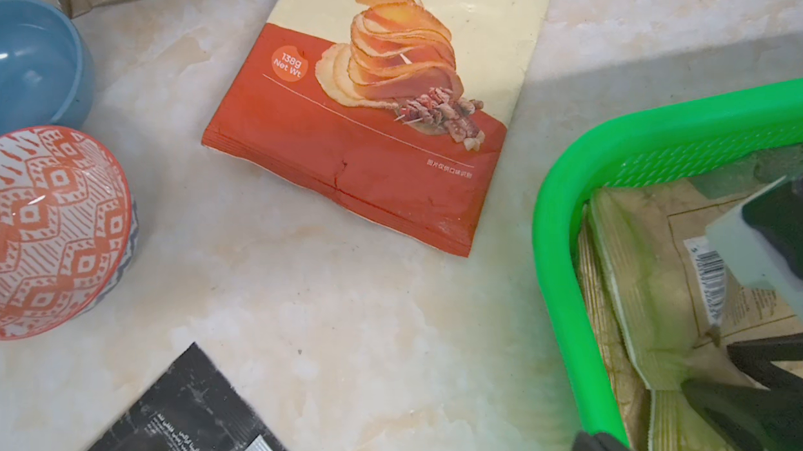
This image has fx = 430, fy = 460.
To slide the patterned bowl @ (x=30, y=221) to the horizontal centre of the photo, which way should it move, left or right?
Options: right | left
right
To slide the blue bowl @ (x=0, y=68) away from the centre of the photo, which side of it should you push on, right or left?
Options: left | right
right
Which way does the blue bowl @ (x=0, y=68) travel if it's shoved inward, toward the photo's middle, left or right?
Options: right | left
right
